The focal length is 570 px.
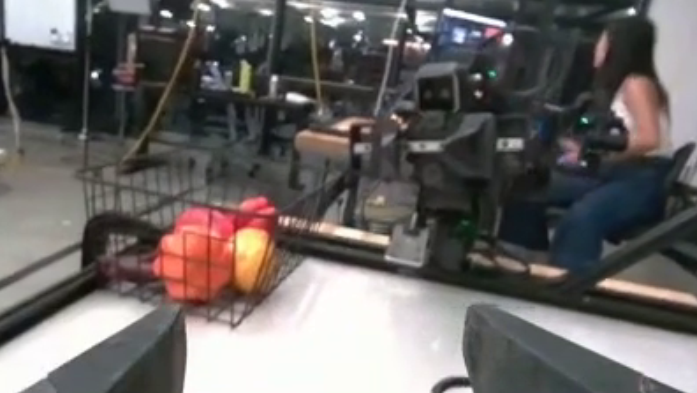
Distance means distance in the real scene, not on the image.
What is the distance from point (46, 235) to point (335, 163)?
1710 mm

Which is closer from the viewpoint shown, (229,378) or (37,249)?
(229,378)

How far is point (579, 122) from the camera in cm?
215.5

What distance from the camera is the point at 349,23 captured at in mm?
4551

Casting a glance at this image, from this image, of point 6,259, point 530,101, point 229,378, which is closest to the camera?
point 229,378

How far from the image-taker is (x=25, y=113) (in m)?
4.507

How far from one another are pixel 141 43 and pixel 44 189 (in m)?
1.223

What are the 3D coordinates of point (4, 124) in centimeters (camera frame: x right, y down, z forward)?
(-297.9, -63.6, 462.9)

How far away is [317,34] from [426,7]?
2.779 ft

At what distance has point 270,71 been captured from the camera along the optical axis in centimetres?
451.6

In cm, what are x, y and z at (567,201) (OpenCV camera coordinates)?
(83.4, 2.6, 232.9)

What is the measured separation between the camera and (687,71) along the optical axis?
453.4cm

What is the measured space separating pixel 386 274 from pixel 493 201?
0.162 metres

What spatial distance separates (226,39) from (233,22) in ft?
0.481

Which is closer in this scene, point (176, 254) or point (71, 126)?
point (176, 254)

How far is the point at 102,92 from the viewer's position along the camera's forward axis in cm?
441.8

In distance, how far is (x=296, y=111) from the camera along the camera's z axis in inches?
159.41

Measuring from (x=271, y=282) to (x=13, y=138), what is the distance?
4.622 m

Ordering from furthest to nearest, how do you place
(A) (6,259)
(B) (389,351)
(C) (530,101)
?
(A) (6,259) > (C) (530,101) > (B) (389,351)

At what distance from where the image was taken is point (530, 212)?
8.069ft

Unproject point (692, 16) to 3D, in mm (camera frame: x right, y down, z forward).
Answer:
(2430, -1271, 4498)

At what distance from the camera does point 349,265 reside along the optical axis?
2.527 feet

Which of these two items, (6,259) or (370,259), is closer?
(370,259)
